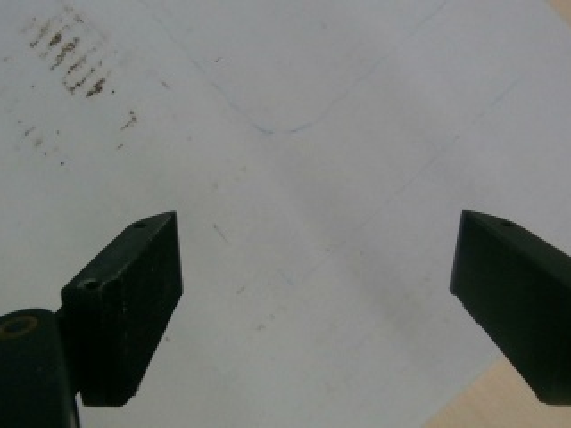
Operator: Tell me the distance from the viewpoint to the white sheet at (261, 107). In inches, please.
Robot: about 10.1in
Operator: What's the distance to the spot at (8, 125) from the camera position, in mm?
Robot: about 262mm
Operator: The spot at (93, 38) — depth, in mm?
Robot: about 262mm
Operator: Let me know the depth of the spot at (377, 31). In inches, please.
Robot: about 10.1in
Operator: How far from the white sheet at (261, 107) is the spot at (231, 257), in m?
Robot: about 0.101m
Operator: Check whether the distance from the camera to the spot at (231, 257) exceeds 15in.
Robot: no
